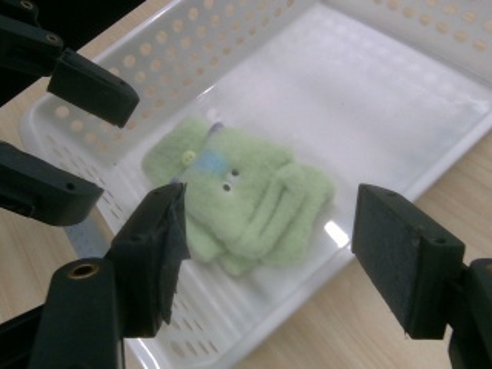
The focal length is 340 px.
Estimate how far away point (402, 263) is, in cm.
7.9
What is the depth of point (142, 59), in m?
0.246
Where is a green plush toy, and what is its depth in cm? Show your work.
Position in the image: (259, 196)
Edge pixels: (201, 261), (254, 138)
Apparent size = sqrt((254 - 201)**2 + (261 - 138)**2) = 134 px
True size ~ 8.3 cm
Depth = focal length * true size / apparent size = 340 * 8.3 / 134 = 21.1 cm
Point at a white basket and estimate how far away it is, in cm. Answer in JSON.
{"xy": [374, 82], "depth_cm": 26.2}
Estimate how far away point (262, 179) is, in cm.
19.8
